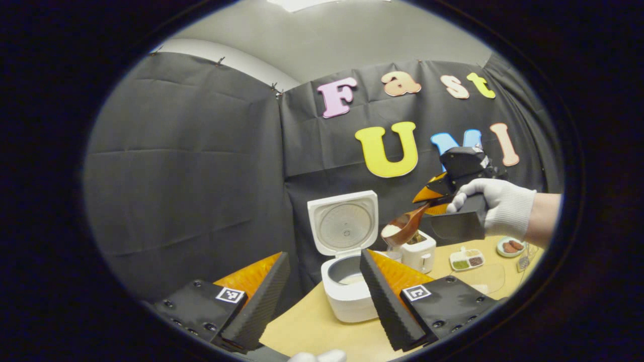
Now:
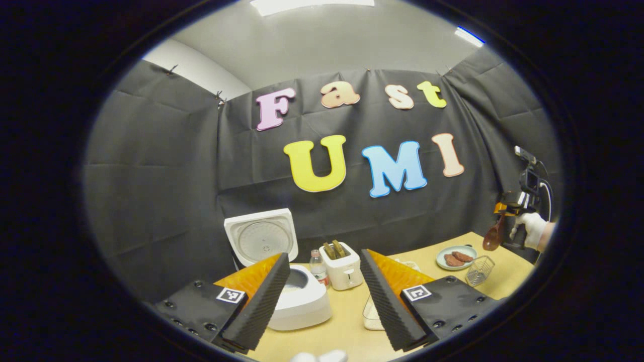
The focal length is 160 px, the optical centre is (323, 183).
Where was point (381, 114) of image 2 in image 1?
[442, 103]
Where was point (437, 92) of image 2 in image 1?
[485, 83]
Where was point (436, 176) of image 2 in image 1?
[498, 164]
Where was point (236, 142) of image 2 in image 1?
[302, 129]
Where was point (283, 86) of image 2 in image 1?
[342, 76]
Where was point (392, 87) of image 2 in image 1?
[446, 78]
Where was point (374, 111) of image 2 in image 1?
[435, 100]
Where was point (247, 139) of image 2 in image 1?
[314, 126]
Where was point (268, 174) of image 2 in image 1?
[340, 160]
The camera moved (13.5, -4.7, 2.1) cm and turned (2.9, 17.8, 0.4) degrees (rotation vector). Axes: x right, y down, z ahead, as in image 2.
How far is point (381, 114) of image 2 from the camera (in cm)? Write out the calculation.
Same point in image 1: (442, 103)
Lens distortion: too large to triangulate
Depth by eye ≈ 85.8 cm
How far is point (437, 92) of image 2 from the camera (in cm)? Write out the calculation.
Same point in image 1: (485, 83)
Lens distortion: too large to triangulate
Depth by eye ≈ 78.2 cm
